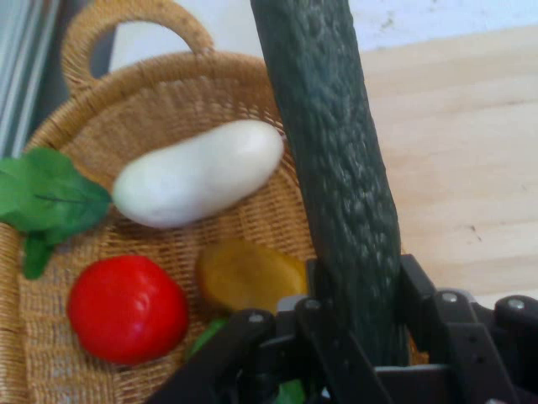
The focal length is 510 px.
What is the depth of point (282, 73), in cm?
15.8
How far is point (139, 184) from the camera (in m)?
0.35
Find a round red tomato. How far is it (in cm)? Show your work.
Position in the image: (127, 310)
Opposite edges: (72, 324), (185, 295)
Apparent size = √((185 - 72)² + (324 - 295)²) = 117 px
True size ≈ 7.3 cm
Depth = focal length × true size / apparent size = 510 × 7.3 / 117 = 31.8 cm
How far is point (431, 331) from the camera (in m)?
0.13
